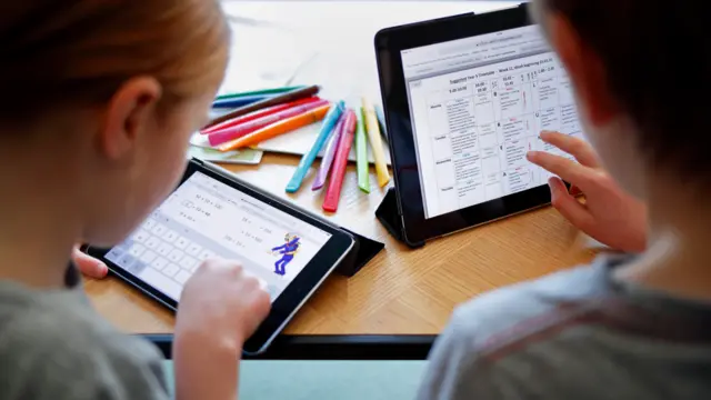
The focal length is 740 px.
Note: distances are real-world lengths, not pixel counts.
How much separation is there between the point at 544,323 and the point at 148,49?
303mm

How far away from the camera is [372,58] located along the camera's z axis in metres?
1.04

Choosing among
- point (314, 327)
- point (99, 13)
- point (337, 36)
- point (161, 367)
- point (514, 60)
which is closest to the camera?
point (99, 13)

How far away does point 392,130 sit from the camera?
2.43ft

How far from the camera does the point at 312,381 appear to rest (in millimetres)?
1331

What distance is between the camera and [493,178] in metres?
0.78

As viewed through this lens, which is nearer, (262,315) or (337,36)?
(262,315)

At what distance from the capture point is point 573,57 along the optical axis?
1.40 feet

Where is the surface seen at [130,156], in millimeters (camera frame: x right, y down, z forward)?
(-158, -31, 516)

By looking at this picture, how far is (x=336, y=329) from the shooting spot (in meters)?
0.66

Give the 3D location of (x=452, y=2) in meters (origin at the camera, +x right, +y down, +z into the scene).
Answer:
(0.16, -0.33, 1.22)

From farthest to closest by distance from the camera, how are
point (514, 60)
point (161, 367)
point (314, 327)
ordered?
point (514, 60) → point (314, 327) → point (161, 367)

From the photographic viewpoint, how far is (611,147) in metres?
0.45

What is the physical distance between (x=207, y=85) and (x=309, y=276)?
0.22m

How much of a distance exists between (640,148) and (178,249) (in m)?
0.46

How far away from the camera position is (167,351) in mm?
657

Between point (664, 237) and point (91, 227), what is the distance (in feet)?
1.31

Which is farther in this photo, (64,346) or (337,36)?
(337,36)

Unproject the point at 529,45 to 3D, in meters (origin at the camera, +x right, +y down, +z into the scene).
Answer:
(0.18, -0.16, 0.78)

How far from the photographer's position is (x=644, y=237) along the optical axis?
2.35 feet

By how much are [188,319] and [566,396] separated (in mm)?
335

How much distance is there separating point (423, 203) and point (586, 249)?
0.17m
